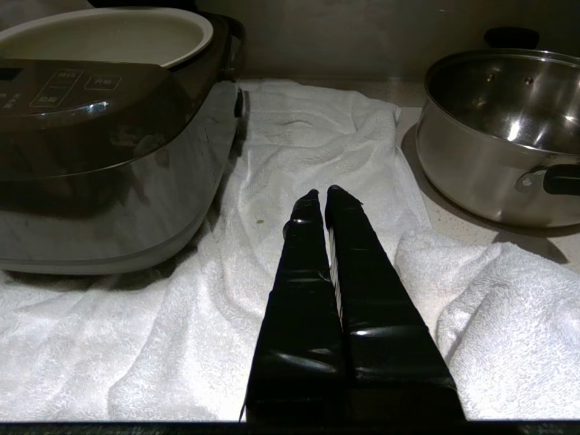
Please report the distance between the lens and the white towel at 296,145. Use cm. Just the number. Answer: 51.9
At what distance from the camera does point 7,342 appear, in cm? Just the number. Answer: 32.9
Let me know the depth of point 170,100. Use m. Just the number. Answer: 0.283
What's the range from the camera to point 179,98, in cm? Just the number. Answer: 29.3
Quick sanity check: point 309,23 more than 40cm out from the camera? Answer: Yes
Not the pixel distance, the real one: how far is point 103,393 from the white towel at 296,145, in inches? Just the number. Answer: 14.0
